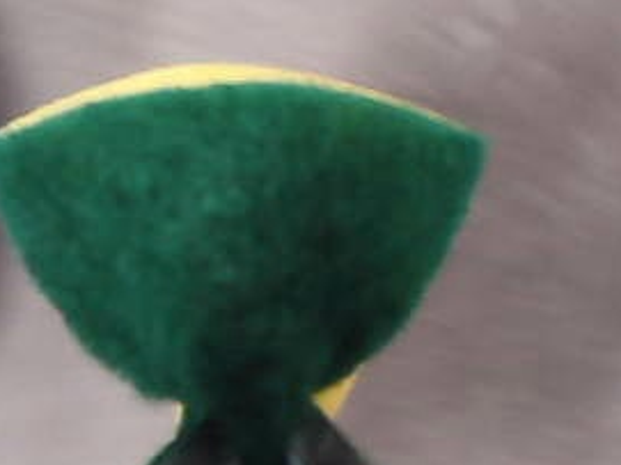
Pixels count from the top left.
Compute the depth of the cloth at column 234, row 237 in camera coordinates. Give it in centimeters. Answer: approx. 12.3 cm
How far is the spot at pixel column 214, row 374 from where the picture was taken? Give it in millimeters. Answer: approx. 121 mm
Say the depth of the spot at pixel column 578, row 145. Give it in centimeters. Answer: approx. 23.7 cm
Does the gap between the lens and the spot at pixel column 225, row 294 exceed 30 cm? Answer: no
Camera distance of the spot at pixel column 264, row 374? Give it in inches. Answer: approx. 4.8 in
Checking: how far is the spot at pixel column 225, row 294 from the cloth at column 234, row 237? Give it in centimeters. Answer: approx. 0.7 cm
